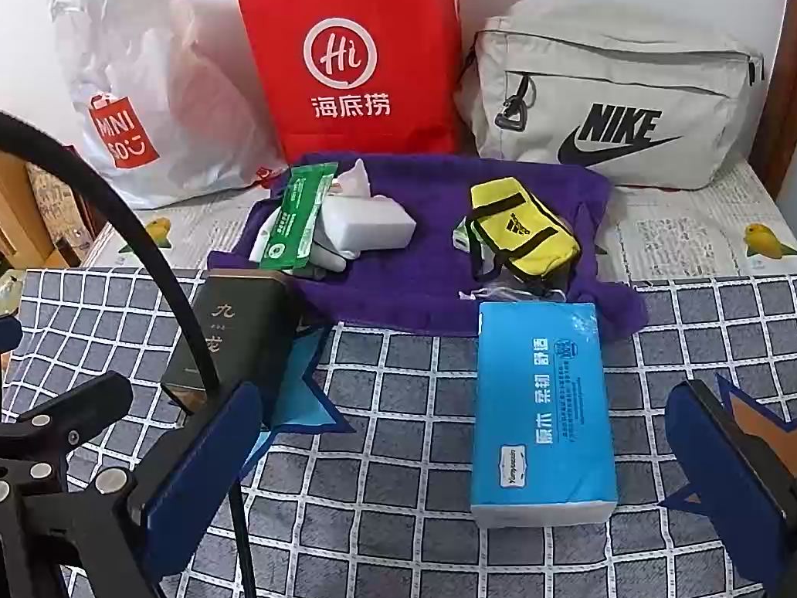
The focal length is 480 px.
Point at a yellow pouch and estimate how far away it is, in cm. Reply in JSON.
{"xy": [524, 236], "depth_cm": 42.2}
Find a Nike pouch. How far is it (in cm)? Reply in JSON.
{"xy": [615, 90], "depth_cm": 47.7}
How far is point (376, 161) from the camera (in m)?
0.535
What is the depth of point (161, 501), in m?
0.062
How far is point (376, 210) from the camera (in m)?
0.443
